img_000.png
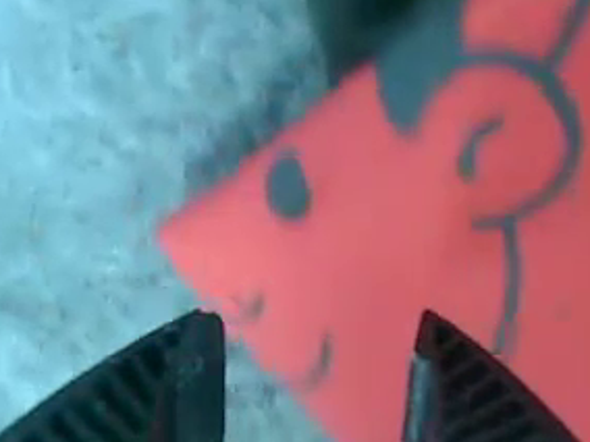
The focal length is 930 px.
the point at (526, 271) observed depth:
0.139m
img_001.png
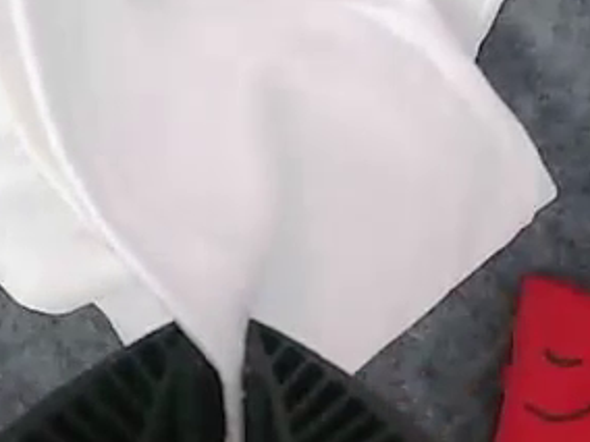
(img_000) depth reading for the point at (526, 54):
0.120m
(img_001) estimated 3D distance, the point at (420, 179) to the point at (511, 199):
0.024m
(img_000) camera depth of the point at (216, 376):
0.127m
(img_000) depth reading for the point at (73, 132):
0.165m
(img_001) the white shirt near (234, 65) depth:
0.188m
